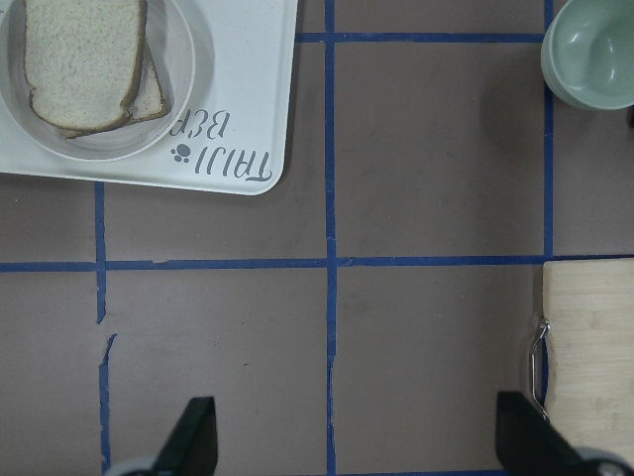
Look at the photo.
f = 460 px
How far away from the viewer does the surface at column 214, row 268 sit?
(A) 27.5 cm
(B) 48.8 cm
(B) 48.8 cm
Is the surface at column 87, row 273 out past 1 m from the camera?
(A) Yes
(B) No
(B) No
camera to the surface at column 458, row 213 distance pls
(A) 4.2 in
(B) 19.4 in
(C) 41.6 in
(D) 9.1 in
(B) 19.4 in
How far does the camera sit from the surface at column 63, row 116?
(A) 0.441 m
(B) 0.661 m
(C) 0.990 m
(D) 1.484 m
(A) 0.441 m
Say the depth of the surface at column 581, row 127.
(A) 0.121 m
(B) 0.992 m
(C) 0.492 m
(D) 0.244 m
(C) 0.492 m
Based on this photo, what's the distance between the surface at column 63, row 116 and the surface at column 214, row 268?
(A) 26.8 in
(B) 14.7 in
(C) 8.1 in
(C) 8.1 in
